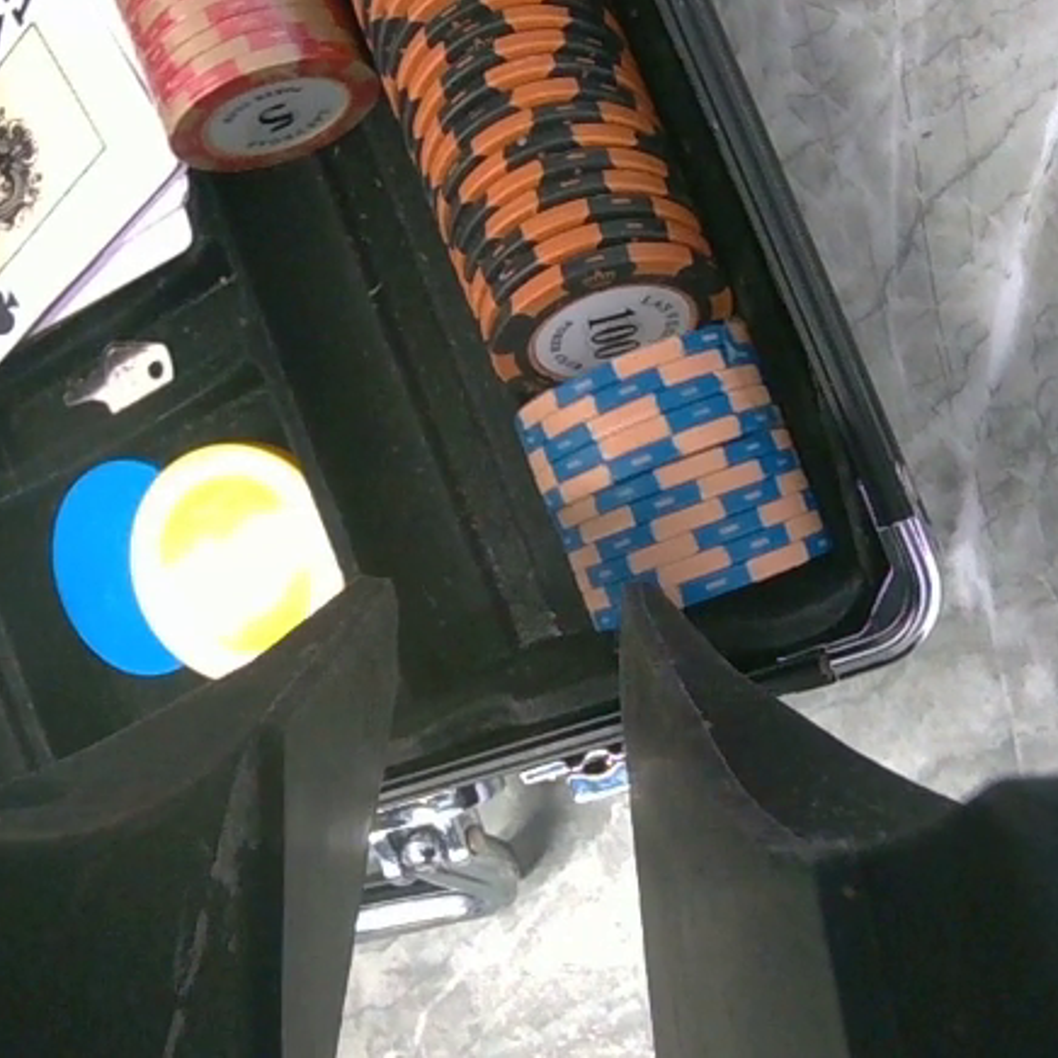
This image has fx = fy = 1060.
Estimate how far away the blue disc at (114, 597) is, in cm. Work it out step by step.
Actual size ≈ 4.7 cm
Edges: (98, 468), (123, 670)
Size in pixels = √((123 − 98)² + (670 − 468)²) = 204 px
Depth = focal length × actual size / size in pixels = 1060 × 4.7 / 204 = 24.4 cm
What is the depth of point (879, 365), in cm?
18.1
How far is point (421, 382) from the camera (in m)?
0.209
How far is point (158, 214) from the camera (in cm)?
20.8
